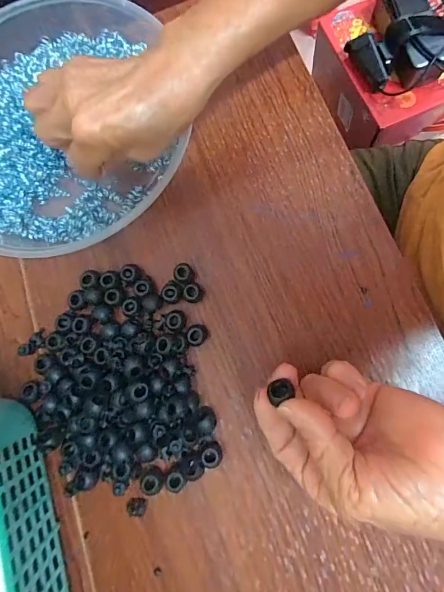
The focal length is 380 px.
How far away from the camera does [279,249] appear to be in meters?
0.291

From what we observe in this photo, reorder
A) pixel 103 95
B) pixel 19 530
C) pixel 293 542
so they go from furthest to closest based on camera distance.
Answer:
1. pixel 293 542
2. pixel 19 530
3. pixel 103 95

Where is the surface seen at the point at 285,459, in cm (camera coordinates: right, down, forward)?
(4.1, 9.1, 24.8)

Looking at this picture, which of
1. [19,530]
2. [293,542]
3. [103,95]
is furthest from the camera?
[293,542]

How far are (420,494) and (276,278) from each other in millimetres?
153

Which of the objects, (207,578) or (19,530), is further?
(207,578)

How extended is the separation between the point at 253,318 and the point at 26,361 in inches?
6.89

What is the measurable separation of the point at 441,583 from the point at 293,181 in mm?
285

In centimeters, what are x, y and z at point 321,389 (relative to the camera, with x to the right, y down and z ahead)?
(6.0, 4.8, 22.9)

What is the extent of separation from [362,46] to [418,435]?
46.0 centimetres

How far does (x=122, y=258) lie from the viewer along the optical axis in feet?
1.019

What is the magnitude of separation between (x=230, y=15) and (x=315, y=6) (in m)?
0.065

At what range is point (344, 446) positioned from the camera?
0.692 ft

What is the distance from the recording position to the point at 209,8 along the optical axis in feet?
0.673

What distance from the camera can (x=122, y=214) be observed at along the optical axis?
11.90 inches

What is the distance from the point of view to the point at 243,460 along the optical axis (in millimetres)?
291

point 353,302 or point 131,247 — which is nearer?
point 353,302

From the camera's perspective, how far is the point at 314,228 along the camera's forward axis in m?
0.287

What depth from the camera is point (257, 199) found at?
29.7cm

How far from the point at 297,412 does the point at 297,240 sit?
130 mm

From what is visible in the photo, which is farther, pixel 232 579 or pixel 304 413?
pixel 232 579

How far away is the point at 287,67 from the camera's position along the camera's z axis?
0.293 m

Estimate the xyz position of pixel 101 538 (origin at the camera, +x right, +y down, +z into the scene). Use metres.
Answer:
(-0.078, 0.154, 0.302)
